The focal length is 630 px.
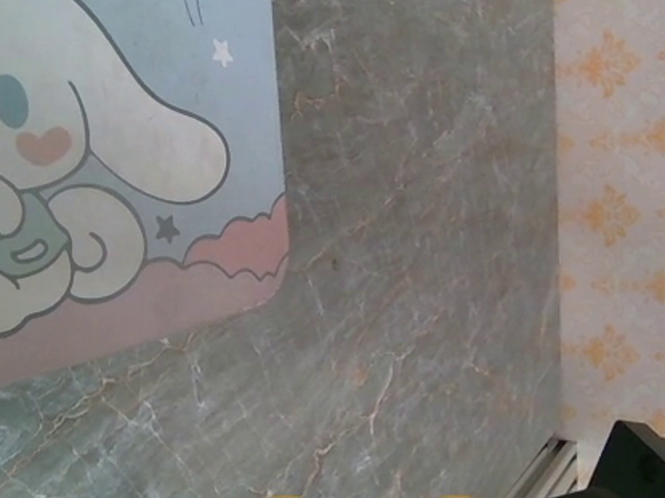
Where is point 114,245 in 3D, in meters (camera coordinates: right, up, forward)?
(-0.041, 0.000, 0.121)

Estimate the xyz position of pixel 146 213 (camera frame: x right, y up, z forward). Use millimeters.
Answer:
(-37, 7, 127)

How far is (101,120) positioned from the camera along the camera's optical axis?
0.119 m

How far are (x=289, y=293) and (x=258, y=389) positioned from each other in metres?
0.043

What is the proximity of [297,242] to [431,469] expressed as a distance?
0.636 ft

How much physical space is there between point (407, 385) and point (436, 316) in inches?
2.04

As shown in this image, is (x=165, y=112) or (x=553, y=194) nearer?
(x=165, y=112)

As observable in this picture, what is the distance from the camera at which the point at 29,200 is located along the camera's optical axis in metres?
0.108

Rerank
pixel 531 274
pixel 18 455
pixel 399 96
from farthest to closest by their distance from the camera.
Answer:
pixel 531 274, pixel 399 96, pixel 18 455

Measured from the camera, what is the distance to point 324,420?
0.297 meters

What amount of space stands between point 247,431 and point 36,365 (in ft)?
0.517

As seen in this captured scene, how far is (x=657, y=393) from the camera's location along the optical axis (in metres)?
0.582

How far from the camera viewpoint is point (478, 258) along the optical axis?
1.440 ft

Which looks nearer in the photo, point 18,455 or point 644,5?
point 18,455

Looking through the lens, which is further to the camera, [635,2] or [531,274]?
[635,2]

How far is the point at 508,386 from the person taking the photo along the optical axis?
19.36 inches

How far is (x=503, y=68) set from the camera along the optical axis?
0.469 metres

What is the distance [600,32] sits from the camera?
1.933 feet

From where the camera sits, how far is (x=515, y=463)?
0.510 meters

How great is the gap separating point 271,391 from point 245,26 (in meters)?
0.164

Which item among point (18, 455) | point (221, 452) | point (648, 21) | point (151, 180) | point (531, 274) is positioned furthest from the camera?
point (648, 21)

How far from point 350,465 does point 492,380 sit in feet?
0.619

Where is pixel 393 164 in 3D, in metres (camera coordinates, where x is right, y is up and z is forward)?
(0.033, 0.046, 0.345)
